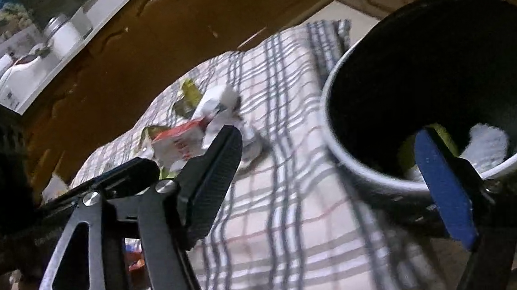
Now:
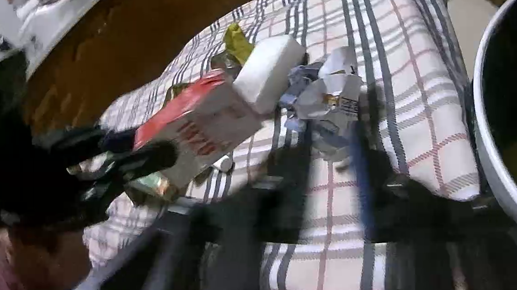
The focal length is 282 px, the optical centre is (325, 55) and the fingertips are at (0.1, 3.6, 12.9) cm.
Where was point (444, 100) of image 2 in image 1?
[312, 109]
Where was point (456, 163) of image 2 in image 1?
[313, 142]
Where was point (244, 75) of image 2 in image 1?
[196, 116]
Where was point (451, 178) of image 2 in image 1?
[310, 151]
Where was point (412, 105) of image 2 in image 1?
[298, 116]
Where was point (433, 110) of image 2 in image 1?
[306, 116]
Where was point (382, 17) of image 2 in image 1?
[289, 64]
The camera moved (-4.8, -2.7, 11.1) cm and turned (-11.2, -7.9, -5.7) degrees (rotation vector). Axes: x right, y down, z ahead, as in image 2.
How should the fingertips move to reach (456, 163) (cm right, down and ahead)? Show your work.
Match in image 1: (313, 142)
Lens distortion: too large to triangulate
Depth by eye ≈ 12.3 cm
Right of the camera ≈ 6.5 cm
Down from the camera ≈ 5.4 cm
From the fingertips = (right, down, depth) - fingertips = (6.5, 5.4, 12.3) - (0.1, 3.6, 12.9) = (6.4, 1.8, -0.6) cm
Between the fingers? no
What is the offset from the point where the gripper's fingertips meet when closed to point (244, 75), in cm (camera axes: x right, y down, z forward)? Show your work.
Match in image 1: (196, 116)
Lens distortion: too large to triangulate
Depth by eye ≈ 26.6 cm
Right of the camera ≈ -7.9 cm
Down from the camera ≈ 2.0 cm
From the fingertips = (right, down, depth) - fingertips = (-7.9, 2.0, 26.6) - (0.1, 3.6, 12.9) = (-8.0, -1.6, 13.7) cm
Between the fingers? no
